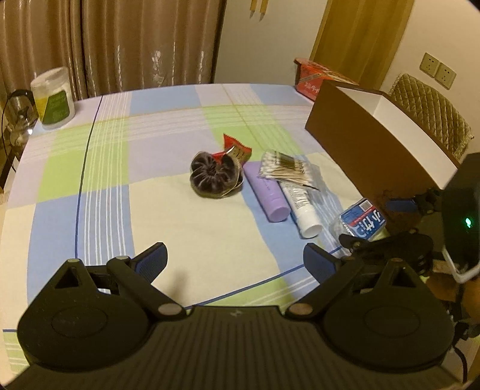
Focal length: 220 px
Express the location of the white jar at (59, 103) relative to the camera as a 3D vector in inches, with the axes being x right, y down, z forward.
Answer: [-12.7, -6.3, 11.4]
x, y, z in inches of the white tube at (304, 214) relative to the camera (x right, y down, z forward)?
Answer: [3.3, 1.1, 10.3]
